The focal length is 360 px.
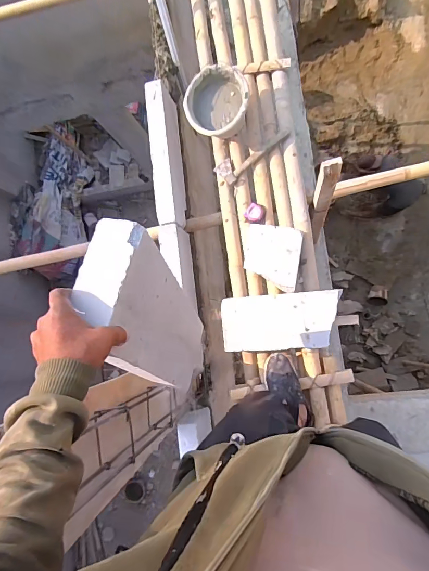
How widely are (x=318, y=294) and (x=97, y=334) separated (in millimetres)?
1007

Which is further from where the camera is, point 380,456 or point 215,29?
point 215,29

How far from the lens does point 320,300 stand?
1296 millimetres

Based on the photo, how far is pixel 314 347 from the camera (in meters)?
1.302

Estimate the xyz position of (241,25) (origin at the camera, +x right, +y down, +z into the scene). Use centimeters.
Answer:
(11.5, -111.5, 155.1)

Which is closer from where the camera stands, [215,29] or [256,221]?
[256,221]

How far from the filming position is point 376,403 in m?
1.977

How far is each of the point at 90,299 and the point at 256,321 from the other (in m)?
0.916

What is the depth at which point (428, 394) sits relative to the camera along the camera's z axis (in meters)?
1.938

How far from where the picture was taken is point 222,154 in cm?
153.1

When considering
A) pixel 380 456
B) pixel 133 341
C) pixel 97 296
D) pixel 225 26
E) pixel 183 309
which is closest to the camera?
pixel 380 456

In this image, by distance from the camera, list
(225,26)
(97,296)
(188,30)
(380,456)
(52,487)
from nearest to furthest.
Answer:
(380,456) < (52,487) < (97,296) < (225,26) < (188,30)

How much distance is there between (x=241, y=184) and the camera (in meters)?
1.491

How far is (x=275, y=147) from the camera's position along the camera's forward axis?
1468 millimetres

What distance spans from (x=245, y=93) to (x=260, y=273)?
66.9 centimetres

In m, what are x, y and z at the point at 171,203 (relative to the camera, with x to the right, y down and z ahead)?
(-0.170, -0.325, 1.432)

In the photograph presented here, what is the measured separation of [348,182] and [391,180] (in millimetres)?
160

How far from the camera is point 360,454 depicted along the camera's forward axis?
13.73 inches

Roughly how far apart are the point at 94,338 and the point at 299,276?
1.058 meters

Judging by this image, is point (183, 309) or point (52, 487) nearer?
point (52, 487)

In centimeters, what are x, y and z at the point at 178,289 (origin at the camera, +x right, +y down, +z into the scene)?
(-7.9, 0.8, 78.7)

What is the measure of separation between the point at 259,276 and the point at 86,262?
3.125ft

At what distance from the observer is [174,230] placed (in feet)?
4.651
